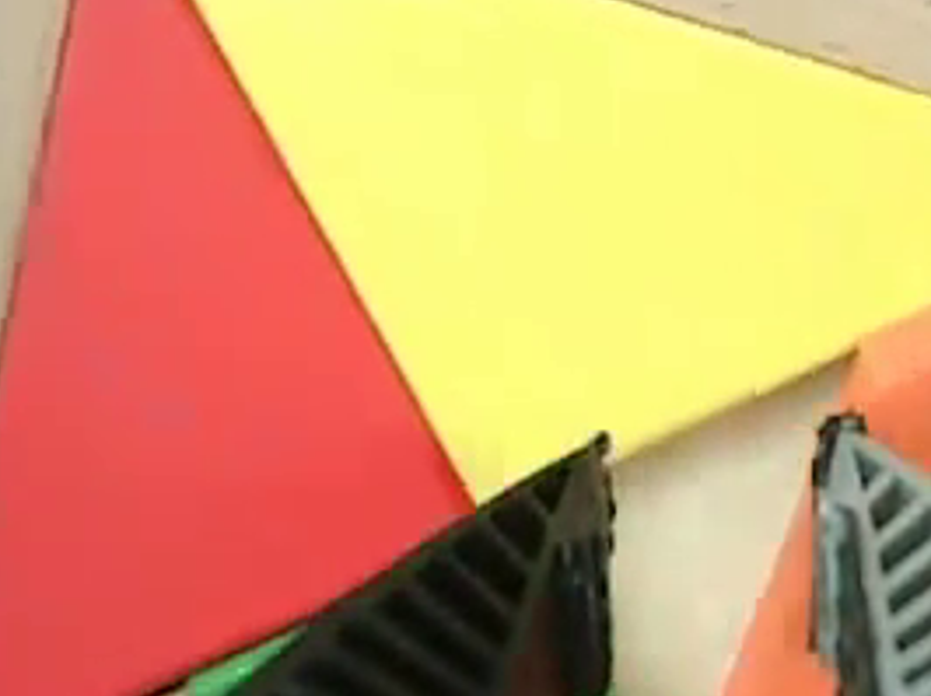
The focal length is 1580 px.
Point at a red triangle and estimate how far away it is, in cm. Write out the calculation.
Pixel: (204, 445)
Edges: (4, 333), (425, 422)
Size in the image = sqrt((425 - 4)^2 + (422 - 333)^2) = 430 px
Real size: about 4.2 cm
Distance = focal length * real size / size in the image = 1580 * 4.2 / 430 = 15.4 cm
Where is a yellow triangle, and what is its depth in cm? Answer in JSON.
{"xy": [603, 211], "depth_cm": 13.9}
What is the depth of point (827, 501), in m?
0.12
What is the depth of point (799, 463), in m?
0.15
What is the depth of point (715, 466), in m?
0.15
